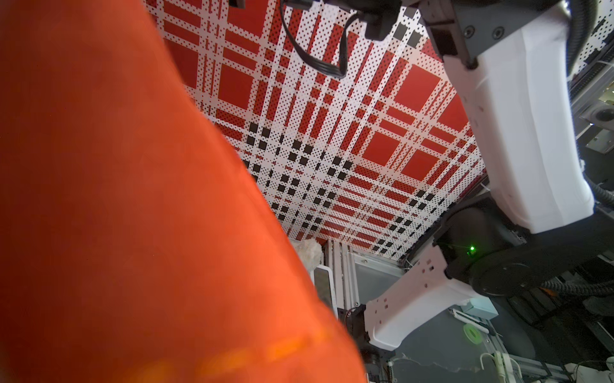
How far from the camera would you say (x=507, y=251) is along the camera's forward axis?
0.655 feet

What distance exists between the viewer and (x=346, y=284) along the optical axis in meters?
0.607

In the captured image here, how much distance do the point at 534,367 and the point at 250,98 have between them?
40.54 inches

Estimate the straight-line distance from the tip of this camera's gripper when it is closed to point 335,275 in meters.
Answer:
0.557

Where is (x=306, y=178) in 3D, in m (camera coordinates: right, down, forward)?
(-0.010, -0.027, 0.586)

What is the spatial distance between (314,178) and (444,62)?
424 mm

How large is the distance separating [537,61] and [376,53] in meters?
0.339

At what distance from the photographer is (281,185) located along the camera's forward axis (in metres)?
0.602

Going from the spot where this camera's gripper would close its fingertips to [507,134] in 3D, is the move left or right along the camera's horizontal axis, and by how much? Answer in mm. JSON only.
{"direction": "right", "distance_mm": 146}

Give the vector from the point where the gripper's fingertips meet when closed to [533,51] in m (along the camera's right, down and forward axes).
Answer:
(0.134, -0.128, 0.034)

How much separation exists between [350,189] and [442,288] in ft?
1.209

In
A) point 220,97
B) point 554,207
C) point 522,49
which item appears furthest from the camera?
point 220,97

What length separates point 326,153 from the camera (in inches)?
21.28

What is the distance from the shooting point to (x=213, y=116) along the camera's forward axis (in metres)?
0.503

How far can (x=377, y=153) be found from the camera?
0.537m

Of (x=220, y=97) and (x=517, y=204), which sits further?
(x=220, y=97)

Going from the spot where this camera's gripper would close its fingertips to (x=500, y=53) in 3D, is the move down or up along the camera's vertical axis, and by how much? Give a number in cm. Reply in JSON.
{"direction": "up", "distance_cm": 12.9}

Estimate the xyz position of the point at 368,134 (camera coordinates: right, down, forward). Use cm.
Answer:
(13.9, -12.2, 51.0)

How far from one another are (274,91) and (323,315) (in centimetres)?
46.5

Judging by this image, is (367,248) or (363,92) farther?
(367,248)

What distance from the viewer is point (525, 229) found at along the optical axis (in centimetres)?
20.2

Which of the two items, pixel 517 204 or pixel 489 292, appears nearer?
pixel 517 204

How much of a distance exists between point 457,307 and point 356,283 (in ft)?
1.198

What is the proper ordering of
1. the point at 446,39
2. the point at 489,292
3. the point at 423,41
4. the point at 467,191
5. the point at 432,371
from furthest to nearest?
the point at 467,191 > the point at 432,371 > the point at 423,41 > the point at 489,292 > the point at 446,39

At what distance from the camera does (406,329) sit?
12.27 inches

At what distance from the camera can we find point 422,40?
406 mm

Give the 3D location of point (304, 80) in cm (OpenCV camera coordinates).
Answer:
(-1.3, -21.4, 45.2)
